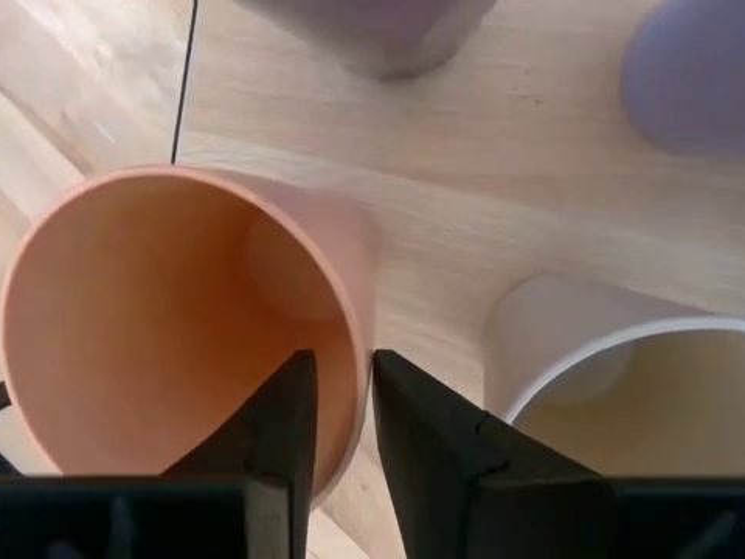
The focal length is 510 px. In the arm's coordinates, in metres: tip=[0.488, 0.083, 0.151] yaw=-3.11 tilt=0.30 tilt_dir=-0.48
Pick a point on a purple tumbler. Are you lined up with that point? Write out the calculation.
Purple tumbler: at (713, 76)
Spot straight below the gripper: (396, 275)
Offset right in the image ≈ 0.103 m
Offset up in the image ≈ 0.074 m
Image right, in the arm's axes = (cos(yaw), sin(yaw)) = (cos(-3.11), sin(-3.11)) = (-1.000, -0.032)
Image up, in the arm's axes = (-sin(yaw), cos(yaw)) = (0.032, -1.000)
Move = offset right · image right + offset up · image up = 0.103 · (-1.000, -0.032) + 0.074 · (0.032, -1.000) = (-0.101, -0.077) m
Goal = tip + move = (0.488, 0.083) + (-0.101, -0.077) = (0.387, 0.006) m
Length of the move = √((-0.101)² + (-0.077)²) = 0.127 m
Lined up (within 0.02 m)? 0.127 ≥ 0.02, so no
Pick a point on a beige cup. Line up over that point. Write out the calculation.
Beige cup: at (646, 382)
Spot straight below the gripper: (396, 275)
Offset right in the image ≈ 0.092 m
Offset up in the image ≈ -0.032 m
Image right, in the arm's axes = (cos(yaw), sin(yaw)) = (cos(-3.11), sin(-3.11)) = (-1.000, -0.032)
Image up, in the arm's axes = (-sin(yaw), cos(yaw)) = (0.032, -1.000)
Move = offset right · image right + offset up · image up = 0.092 · (-1.000, -0.032) + (-0.032) · (0.032, -1.000) = (-0.093, 0.029) m
Goal = tip + move = (0.488, 0.083) + (-0.093, 0.029) = (0.395, 0.112) m
Length of the move = √((-0.093)² + 0.029²) = 0.097 m
Already lined up (within 0.02 m)? 0.097 ≥ 0.02, so no
